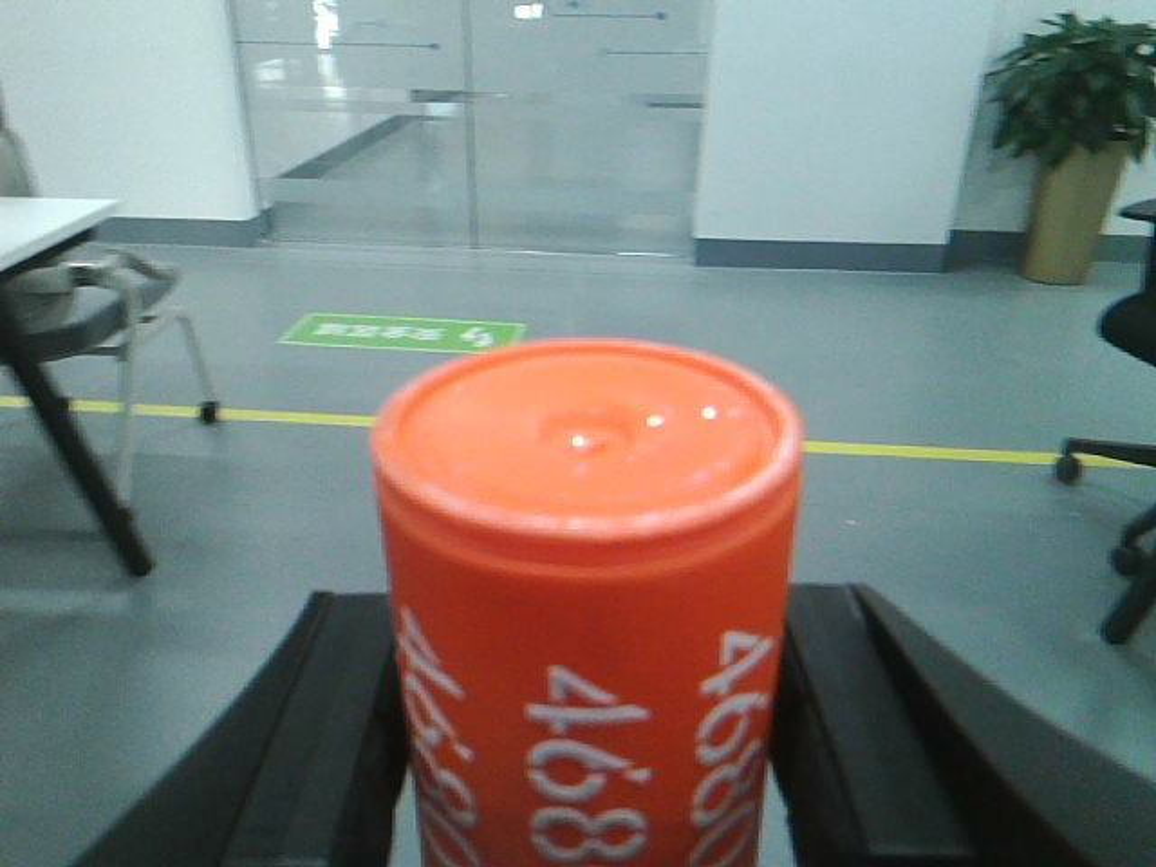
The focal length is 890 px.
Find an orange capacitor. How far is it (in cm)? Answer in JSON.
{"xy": [587, 595], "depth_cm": 7.6}
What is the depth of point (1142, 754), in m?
1.365
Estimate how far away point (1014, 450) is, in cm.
221.0
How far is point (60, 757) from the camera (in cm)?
135.2
